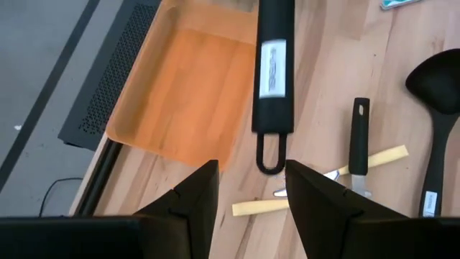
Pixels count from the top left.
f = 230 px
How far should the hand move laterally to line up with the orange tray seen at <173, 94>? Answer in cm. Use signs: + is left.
11.5

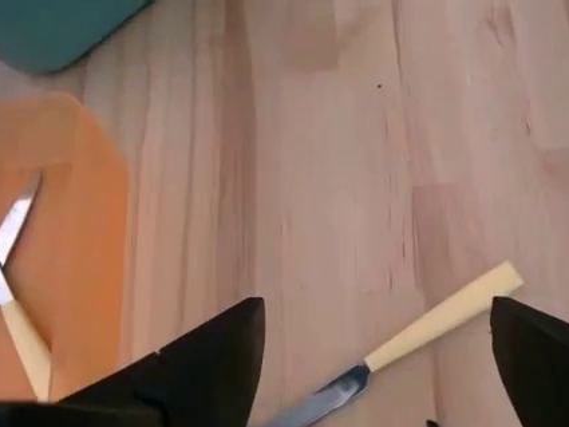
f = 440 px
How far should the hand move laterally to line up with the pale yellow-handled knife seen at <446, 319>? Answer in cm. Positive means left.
-5.5

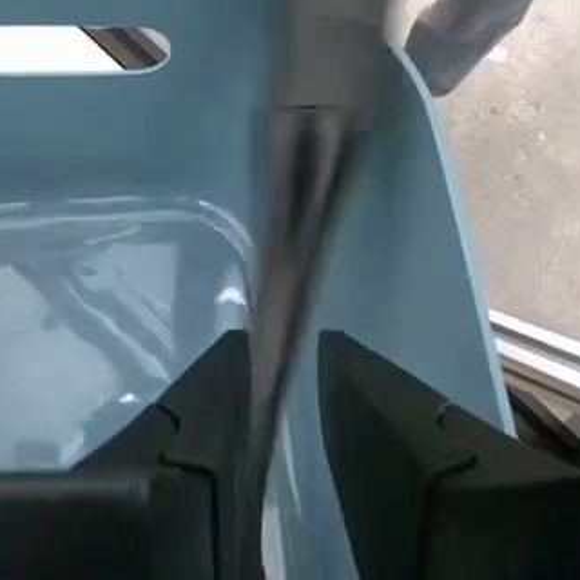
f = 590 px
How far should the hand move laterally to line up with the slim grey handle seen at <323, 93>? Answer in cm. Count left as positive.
-1.2

